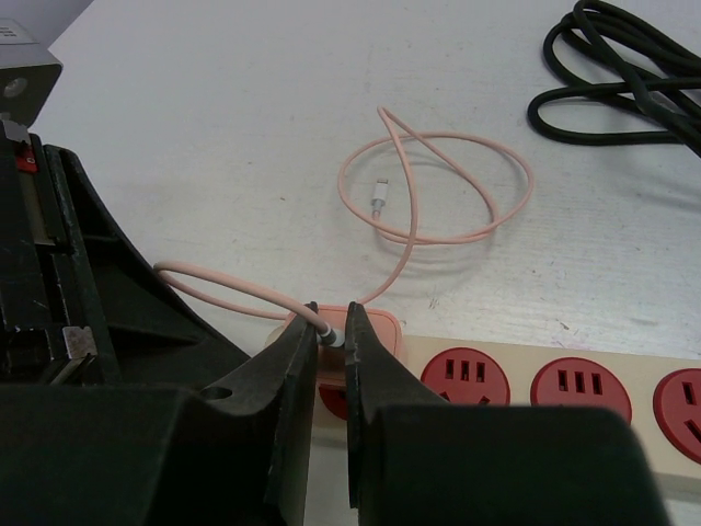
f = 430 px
<question>distance from point (357,18) to point (607,35)?
1. 8.8 cm 2. 42.2 cm 3. 19.3 cm 4. 92.5 cm</question>
<answer>3. 19.3 cm</answer>
<question>distance from point (288,334) to point (617,183)?
1. 22.3 cm 2. 44.3 cm 3. 11.2 cm 4. 5.6 cm</question>
<answer>1. 22.3 cm</answer>
<question>distance from point (50,157) to point (507,41)?
1. 67.2 cm 2. 31.1 cm</question>
<answer>2. 31.1 cm</answer>
